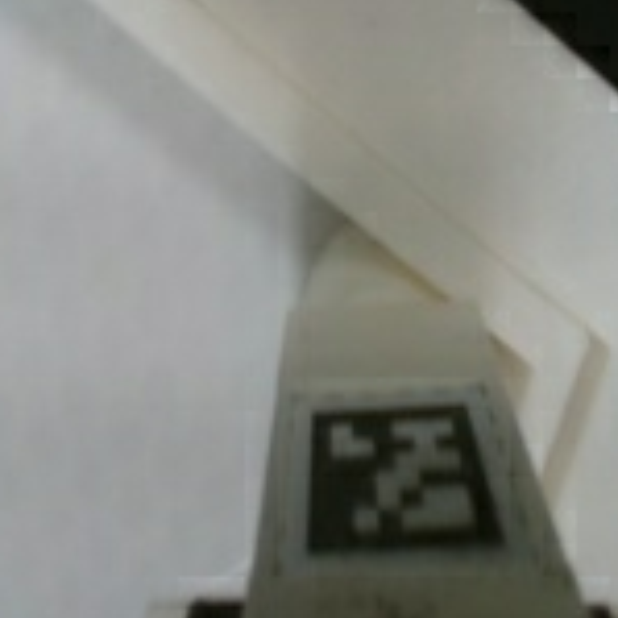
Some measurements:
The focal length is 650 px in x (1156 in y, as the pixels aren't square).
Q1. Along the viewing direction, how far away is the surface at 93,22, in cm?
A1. 12.7 cm.

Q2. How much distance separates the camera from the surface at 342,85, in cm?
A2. 10.1 cm.

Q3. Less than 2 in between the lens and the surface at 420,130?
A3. No.

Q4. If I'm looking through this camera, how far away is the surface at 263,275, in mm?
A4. 134 mm.

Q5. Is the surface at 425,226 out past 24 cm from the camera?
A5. No.

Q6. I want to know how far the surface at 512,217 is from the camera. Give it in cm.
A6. 10.4 cm.

